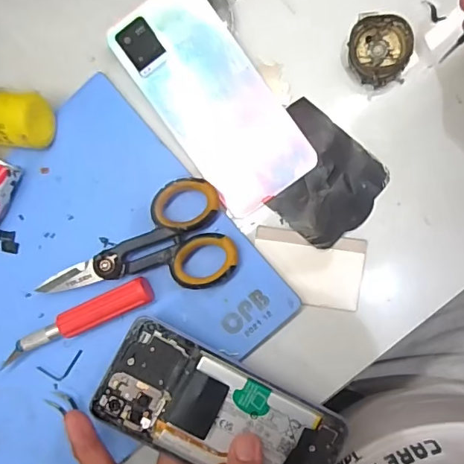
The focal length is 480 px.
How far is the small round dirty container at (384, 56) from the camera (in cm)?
32.4
